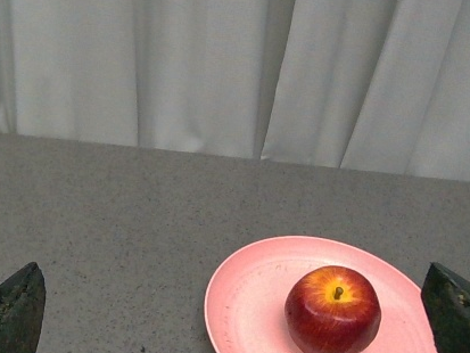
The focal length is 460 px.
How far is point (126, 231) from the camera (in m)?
0.57
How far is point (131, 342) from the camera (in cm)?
42.6
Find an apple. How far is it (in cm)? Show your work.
Pixel: (332, 313)
Endpoints: (290, 334), (375, 292)
Span in pixels = sqrt((375 - 290)^2 + (334 - 292)^2) = 95 px
Real span ≈ 8.1 cm
Depth = focal length * real span / span in pixels = 460 * 8.1 / 95 = 39.2 cm
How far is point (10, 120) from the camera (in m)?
0.77
